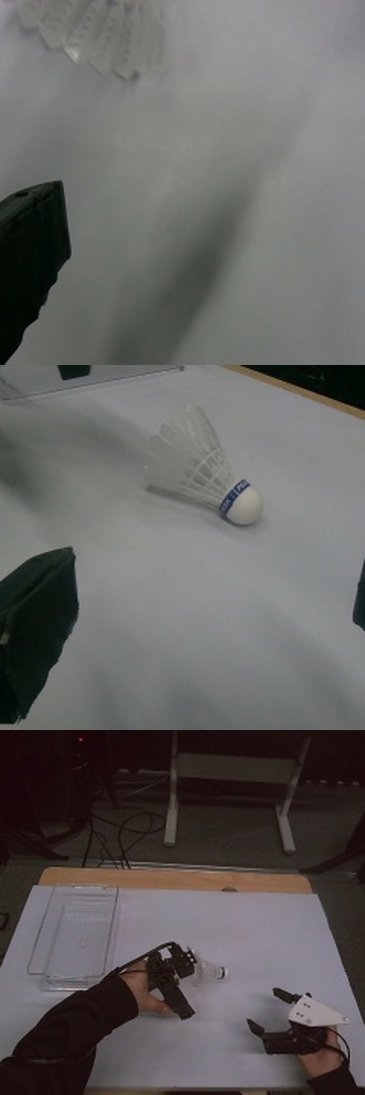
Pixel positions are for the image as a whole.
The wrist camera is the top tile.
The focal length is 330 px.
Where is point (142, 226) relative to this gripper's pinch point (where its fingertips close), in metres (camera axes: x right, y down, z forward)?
(-0.034, 0.013, 0.044)

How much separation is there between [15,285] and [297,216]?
0.425 ft

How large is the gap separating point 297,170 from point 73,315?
0.416 feet

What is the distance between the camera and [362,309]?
6.46 inches

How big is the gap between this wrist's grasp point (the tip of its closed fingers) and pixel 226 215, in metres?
0.047

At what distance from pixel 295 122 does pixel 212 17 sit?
6.5 centimetres

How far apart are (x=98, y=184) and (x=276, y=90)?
0.097m

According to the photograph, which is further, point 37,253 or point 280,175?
point 280,175

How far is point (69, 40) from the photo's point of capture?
0.504ft

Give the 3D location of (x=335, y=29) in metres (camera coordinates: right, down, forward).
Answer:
(0.077, -0.077, 0.161)

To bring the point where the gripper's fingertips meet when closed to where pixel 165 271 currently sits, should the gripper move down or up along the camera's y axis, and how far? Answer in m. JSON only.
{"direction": "down", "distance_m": 0.035}

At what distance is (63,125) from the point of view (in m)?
0.154

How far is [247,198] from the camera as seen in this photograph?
0.160m

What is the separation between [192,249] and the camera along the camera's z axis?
159 mm

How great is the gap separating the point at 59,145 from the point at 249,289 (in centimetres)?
11.3

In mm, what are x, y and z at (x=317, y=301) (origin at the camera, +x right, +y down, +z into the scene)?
(68, 60, 163)

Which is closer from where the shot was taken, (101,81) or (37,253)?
(37,253)

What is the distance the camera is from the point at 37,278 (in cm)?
7.7

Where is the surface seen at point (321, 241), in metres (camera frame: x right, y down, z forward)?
(0.070, 0.029, 0.162)

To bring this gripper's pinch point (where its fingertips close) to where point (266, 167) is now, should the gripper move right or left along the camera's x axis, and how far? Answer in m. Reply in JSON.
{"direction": "right", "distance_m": 0.026}

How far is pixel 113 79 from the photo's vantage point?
0.509 feet

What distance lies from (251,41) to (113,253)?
0.121 metres

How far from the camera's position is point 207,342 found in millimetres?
160

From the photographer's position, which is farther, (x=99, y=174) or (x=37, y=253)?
(x=99, y=174)

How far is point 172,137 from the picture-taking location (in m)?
0.157
